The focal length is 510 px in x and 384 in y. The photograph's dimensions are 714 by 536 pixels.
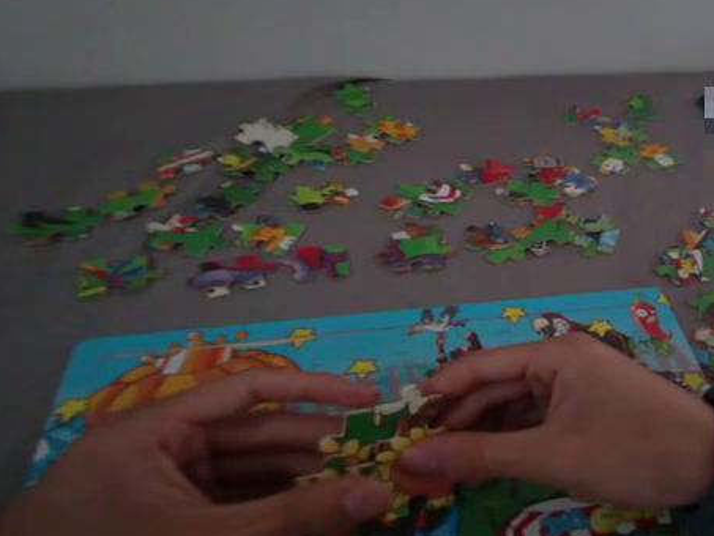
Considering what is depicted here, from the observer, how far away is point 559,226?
11.57 inches

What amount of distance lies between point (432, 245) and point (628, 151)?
0.593 feet

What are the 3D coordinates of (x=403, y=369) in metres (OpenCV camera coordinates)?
(0.024, 0.067, 0.256)

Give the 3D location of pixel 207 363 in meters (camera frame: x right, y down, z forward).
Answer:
(-0.065, 0.060, 0.274)

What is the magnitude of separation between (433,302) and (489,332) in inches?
1.51

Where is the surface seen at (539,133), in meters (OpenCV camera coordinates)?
(0.131, -0.132, 0.346)

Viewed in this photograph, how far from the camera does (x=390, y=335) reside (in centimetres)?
26.8

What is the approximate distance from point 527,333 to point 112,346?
20.1 centimetres

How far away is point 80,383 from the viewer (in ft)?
0.919

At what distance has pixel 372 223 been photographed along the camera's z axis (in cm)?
31.4

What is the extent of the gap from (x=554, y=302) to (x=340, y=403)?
138mm

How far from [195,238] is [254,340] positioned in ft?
0.295

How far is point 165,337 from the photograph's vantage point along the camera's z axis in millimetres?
288

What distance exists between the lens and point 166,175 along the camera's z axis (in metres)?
0.354

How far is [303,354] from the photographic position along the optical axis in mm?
269

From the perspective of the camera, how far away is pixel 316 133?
0.367 m

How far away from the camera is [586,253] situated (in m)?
0.282
